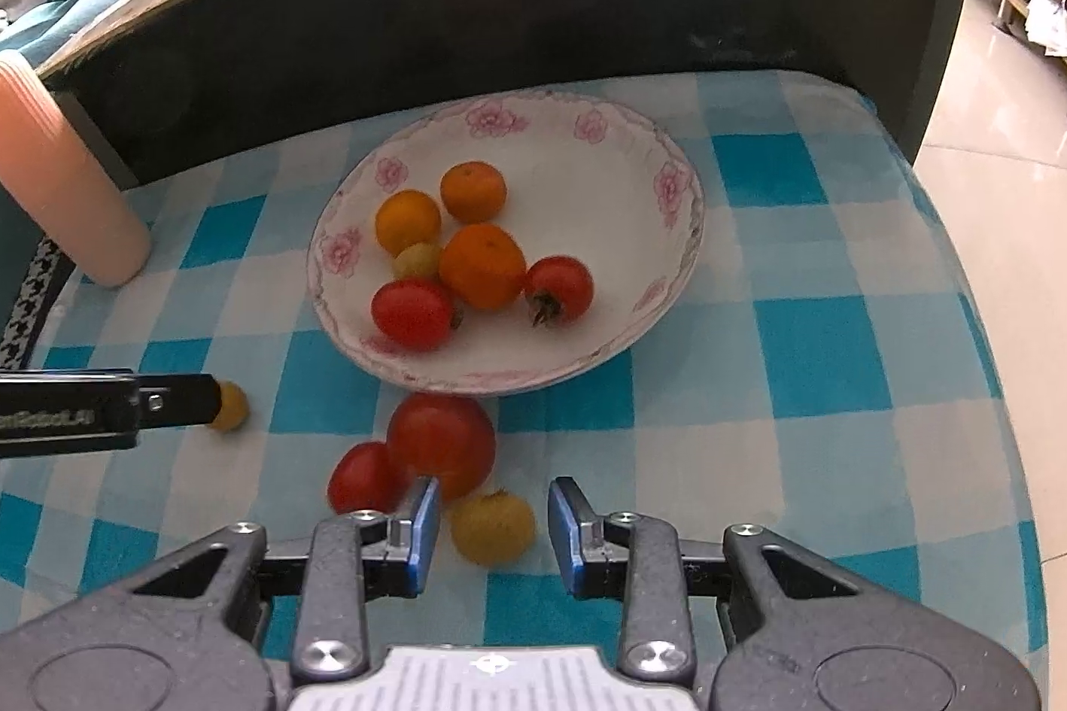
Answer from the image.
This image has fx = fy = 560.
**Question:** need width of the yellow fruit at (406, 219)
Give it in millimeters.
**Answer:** about 32 mm

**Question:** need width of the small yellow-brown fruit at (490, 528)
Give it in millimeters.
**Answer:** about 30 mm

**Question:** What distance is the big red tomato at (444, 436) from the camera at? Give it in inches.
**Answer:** about 7.7 in

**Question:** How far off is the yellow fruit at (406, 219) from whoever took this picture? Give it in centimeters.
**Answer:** about 25.3 cm

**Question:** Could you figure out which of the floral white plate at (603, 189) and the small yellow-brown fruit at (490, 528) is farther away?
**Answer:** the floral white plate

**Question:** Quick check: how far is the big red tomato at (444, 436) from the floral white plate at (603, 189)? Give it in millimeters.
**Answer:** about 151 mm

